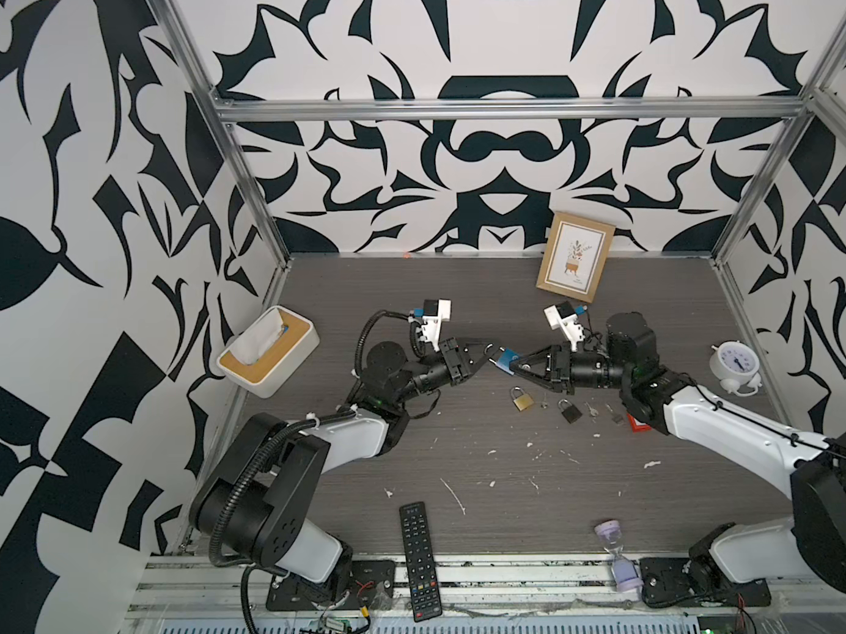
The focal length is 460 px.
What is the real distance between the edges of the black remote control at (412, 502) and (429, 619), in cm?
17.5
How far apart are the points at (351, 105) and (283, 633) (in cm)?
95.1
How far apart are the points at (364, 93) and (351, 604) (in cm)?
92.7
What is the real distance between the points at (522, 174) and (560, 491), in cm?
70.2
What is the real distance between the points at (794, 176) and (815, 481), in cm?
81.7
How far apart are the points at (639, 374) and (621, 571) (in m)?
0.345
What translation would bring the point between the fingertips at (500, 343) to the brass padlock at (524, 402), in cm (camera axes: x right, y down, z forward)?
5.8, 14.0, 19.5
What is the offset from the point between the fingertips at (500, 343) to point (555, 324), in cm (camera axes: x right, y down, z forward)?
9.2, -3.3, -1.1
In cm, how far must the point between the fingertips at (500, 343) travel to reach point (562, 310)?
11.8
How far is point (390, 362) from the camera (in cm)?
66.3
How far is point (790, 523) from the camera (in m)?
0.539
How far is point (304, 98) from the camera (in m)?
0.954
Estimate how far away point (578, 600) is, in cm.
74.4
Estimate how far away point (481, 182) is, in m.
1.119
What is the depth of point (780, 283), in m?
1.043
